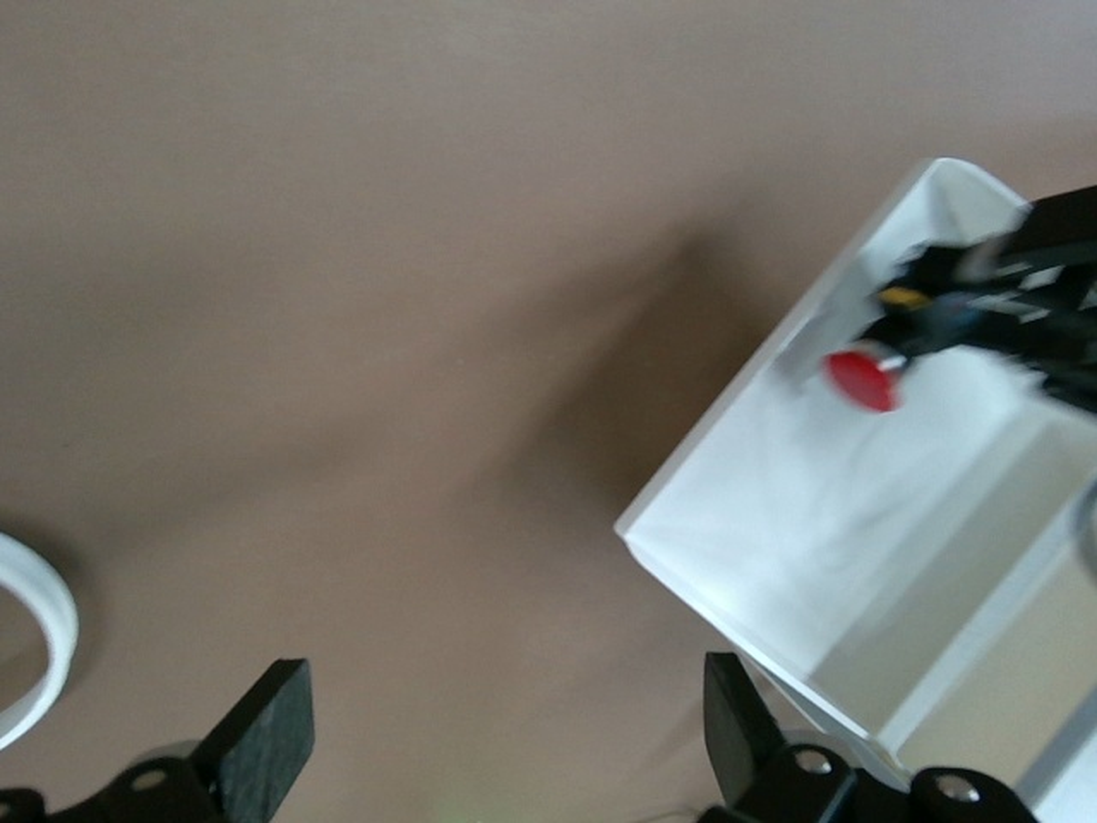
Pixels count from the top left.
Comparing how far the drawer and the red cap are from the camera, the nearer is the red cap.
